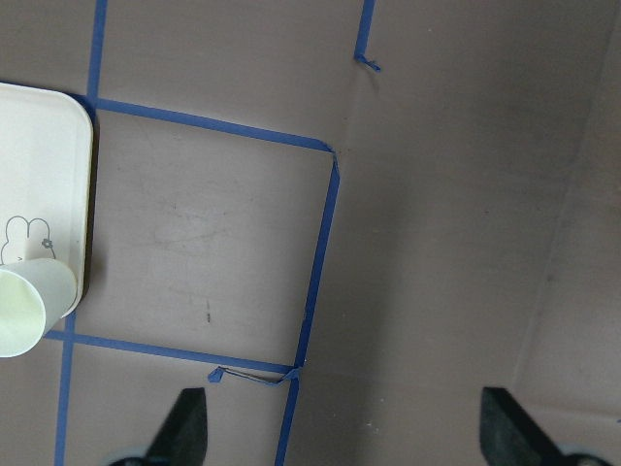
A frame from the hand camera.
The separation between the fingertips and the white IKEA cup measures 327 mm.
